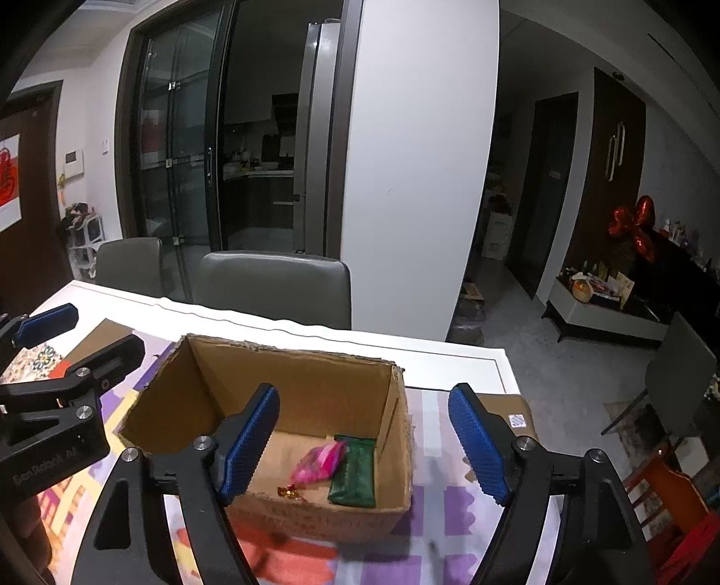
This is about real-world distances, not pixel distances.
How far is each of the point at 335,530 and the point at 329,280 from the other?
47.2 centimetres

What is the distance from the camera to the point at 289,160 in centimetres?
320.6

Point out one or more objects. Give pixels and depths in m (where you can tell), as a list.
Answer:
- green bar (354, 470): 0.269 m
- sticker (518, 422): 0.358 m
- pink snack packet (319, 461): 0.269 m
- gold-wrapped candy string (289, 492)
- open cardboard box (315, 370): 0.267 m

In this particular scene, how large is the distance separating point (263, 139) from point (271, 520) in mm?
3932

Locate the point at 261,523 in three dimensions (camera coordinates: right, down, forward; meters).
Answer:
(-0.092, 0.209, 0.178)

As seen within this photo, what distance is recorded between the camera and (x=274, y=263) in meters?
0.589

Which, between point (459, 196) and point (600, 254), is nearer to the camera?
point (459, 196)

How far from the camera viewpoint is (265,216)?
3271 millimetres

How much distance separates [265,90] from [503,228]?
3370mm

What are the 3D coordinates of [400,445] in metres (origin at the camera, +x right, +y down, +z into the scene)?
(0.031, 0.116, 0.189)

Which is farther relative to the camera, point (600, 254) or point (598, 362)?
point (600, 254)

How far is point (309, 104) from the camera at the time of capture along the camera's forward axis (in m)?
1.201

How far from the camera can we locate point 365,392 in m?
0.277

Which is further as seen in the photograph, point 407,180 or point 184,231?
point 184,231

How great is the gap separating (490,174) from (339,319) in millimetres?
3615

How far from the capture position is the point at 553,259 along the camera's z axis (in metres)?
2.048

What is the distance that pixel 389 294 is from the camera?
1376 millimetres

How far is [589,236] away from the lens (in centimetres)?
168.8
